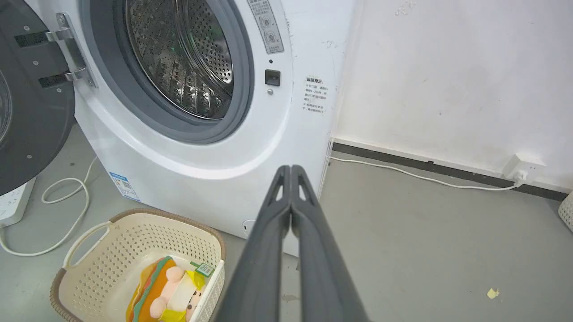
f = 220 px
Who is nearer to the camera, pixel <177, 94> or pixel <367, 227>? Reply in plain English. Answer: Closer: pixel <177, 94>
how far pixel <177, 94> from pixel <310, 31>
Roughly is fine. Reply in plain English. Answer: 415 millimetres
Need depth of pixel <141, 258> from the camera. Roughly is fine. Reply in plain English. Answer: Depth: 572 millimetres.
Give me the range from the camera to pixel <493, 201>. Roughly is fine. Reply in plain English. Answer: Approximately 771 millimetres.
For pixel <392, 291> and pixel <310, 31>, whose distance to the camera is larger? Reply in plain English. Answer: Probably pixel <392, 291>.
I'd like the distance from the camera to pixel <227, 135>. Roughly is fine. Reply in plain English. Answer: Maybe 419 millimetres.
